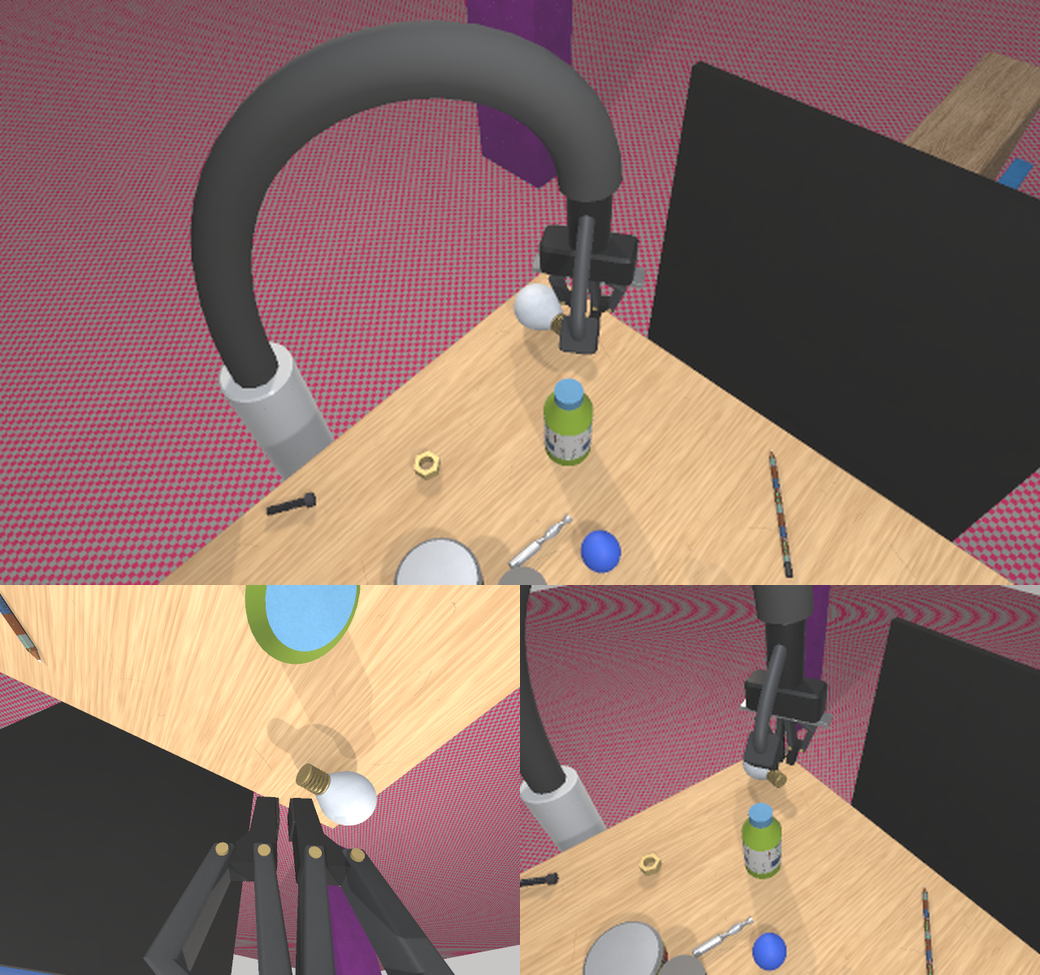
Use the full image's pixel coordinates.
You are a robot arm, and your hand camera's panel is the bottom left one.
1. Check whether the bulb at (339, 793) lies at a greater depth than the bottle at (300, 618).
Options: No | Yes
Yes
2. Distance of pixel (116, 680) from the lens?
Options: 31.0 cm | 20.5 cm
20.5 cm
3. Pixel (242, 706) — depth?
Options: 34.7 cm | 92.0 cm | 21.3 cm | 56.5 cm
21.3 cm
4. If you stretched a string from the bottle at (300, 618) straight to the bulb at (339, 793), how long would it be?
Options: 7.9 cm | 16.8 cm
16.8 cm
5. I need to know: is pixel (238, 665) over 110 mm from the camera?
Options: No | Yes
Yes
